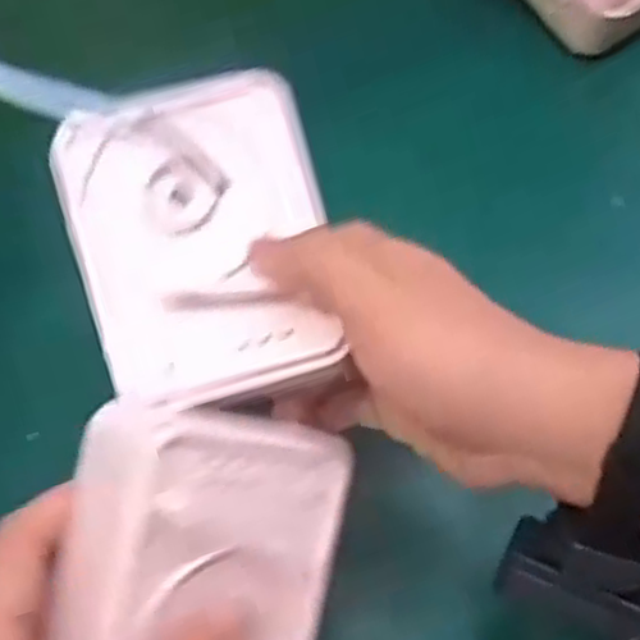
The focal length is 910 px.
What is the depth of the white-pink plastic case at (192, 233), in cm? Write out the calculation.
Edge pixels: (162, 88), (246, 399)
Physical size ≈ 12.9 cm
Size in pixels = √((246 − 162)² + (399 − 88)²) = 322 px
Distance = focal length × physical size ÷ size in pixels = 910 × 12.9 ÷ 322 = 36.5 cm
